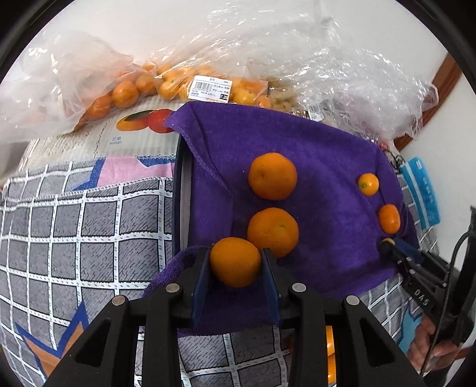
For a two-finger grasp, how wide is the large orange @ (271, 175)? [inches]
1.7
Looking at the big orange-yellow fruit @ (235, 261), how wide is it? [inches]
1.3
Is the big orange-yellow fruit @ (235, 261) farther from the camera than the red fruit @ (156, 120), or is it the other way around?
red fruit
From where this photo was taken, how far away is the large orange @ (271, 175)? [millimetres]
146
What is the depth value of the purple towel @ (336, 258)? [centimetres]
16.4
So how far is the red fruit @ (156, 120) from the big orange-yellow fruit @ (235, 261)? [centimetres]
19.4
